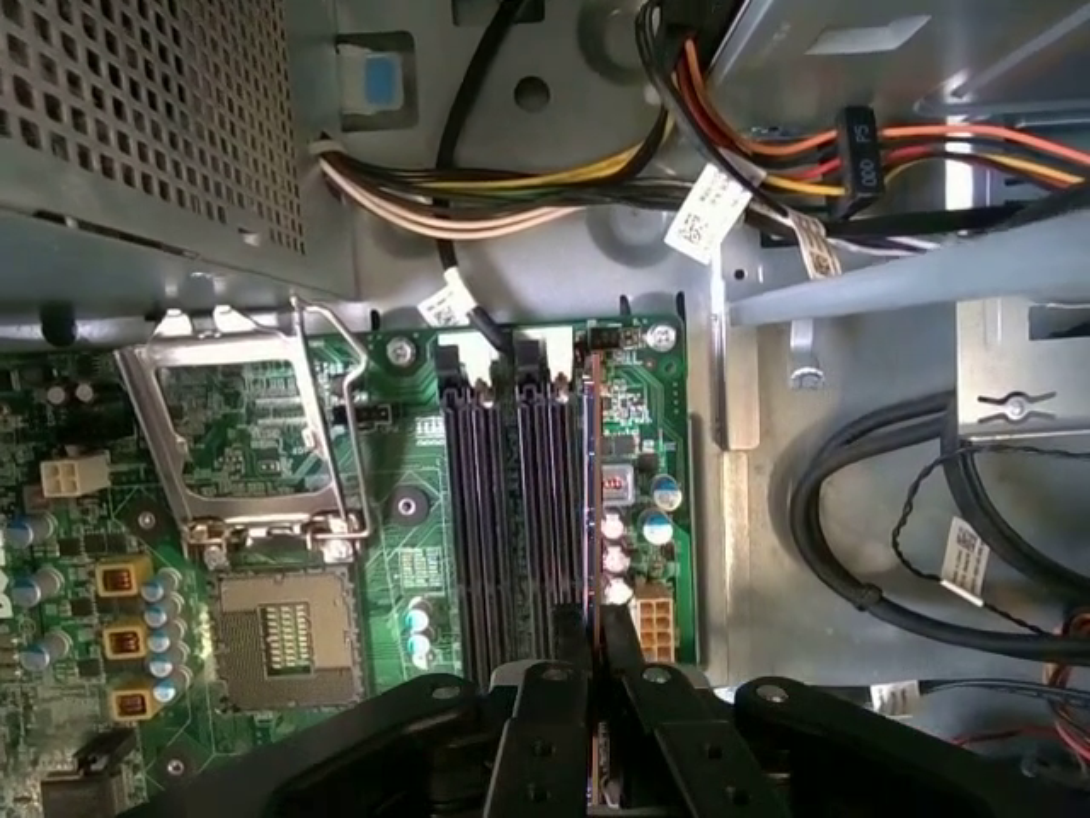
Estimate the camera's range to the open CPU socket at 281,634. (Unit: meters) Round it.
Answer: 0.19
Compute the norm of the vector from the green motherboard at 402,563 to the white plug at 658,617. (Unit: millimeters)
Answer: 73
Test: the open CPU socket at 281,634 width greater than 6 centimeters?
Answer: no
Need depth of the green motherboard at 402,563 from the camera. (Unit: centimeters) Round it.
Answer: 19
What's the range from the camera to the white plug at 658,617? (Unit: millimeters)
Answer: 184
